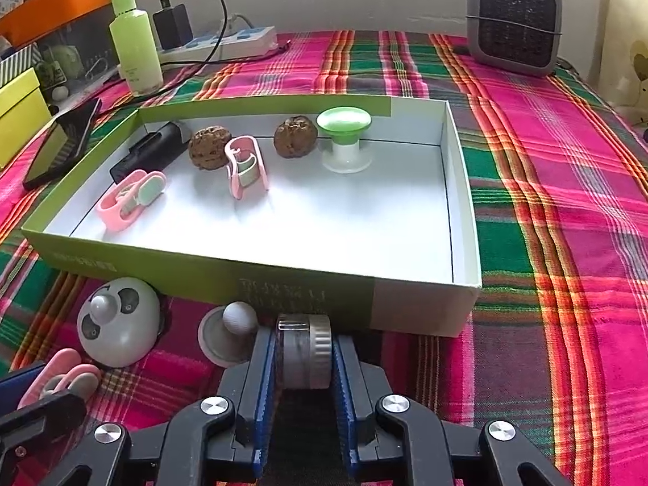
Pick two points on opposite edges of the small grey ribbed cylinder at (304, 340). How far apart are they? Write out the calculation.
True span ~ 2.6 cm
Endpoints: (304, 314), (304, 389)
Span in pixels = 389 - 314 = 75 px
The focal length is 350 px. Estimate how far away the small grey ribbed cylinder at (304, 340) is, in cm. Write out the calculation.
Depth = focal length * true span / span in pixels = 350 * 2.6 / 75 = 12.1 cm
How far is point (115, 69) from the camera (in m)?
0.549
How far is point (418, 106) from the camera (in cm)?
20.3
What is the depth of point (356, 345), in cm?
13.8
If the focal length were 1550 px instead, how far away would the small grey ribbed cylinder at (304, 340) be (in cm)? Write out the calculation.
Depth = focal length * true span / span in pixels = 1550 * 2.6 / 75 = 53.7 cm
